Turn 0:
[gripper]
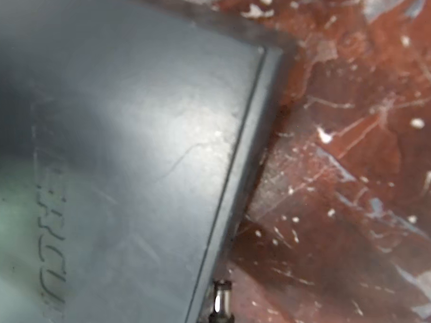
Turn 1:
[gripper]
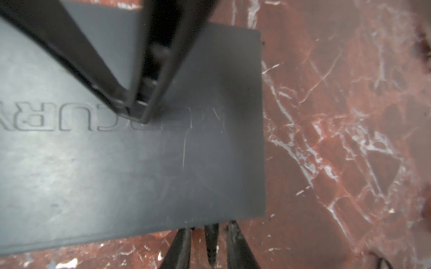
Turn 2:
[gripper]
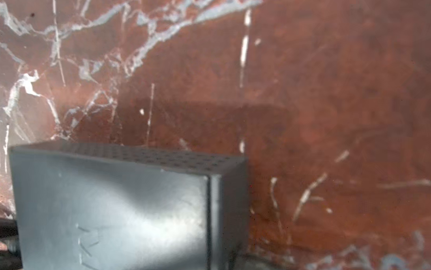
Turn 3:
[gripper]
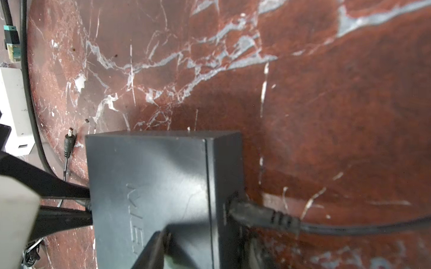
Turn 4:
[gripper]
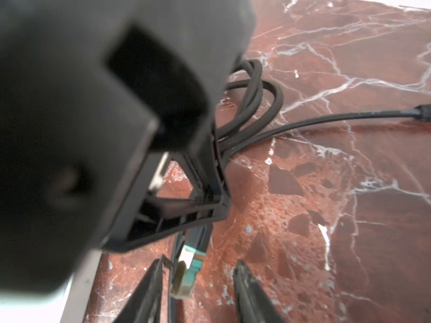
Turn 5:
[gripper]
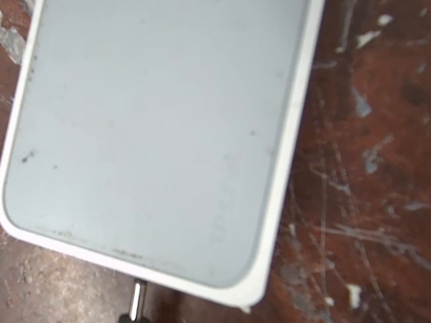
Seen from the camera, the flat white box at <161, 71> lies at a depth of 8.2 centimetres.
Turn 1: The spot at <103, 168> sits 7.1 centimetres from the camera.
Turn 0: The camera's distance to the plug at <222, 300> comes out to 9.3 centimetres.
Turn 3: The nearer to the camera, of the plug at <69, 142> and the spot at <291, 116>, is the spot at <291, 116>.
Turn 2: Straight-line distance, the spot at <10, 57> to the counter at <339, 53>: 16.2 centimetres.
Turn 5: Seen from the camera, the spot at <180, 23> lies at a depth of 8.4 centimetres.
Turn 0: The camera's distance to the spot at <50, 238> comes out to 10.1 centimetres.
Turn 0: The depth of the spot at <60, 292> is 11.1 centimetres.
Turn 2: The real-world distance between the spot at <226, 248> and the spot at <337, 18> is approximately 6.5 centimetres.
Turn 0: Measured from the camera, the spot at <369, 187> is 8.5 centimetres away.
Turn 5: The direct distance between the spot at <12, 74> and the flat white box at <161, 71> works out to 6.4 centimetres.
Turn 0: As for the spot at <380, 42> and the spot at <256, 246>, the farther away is the spot at <256, 246>.
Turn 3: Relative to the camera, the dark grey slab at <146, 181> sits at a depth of 9.7 centimetres.
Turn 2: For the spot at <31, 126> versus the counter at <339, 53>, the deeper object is the spot at <31, 126>.
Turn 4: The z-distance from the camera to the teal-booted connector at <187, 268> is 9.0 centimetres.
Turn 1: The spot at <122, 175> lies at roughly 7.2 centimetres from the camera.
